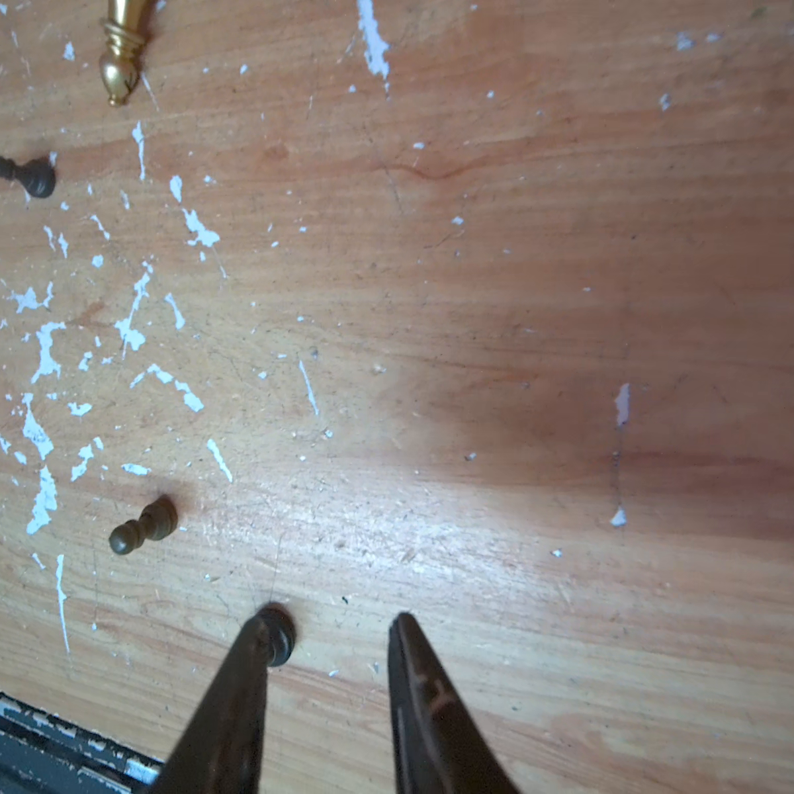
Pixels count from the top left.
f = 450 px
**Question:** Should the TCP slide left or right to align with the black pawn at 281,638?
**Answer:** left

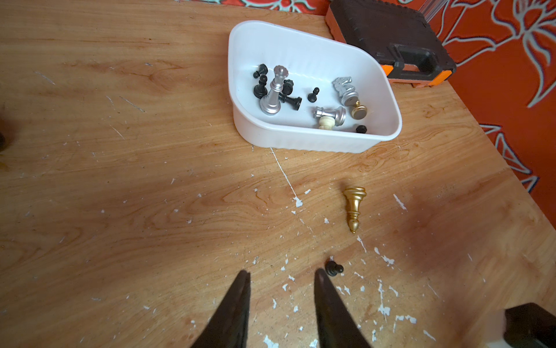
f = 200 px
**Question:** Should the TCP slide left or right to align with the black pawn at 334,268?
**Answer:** right

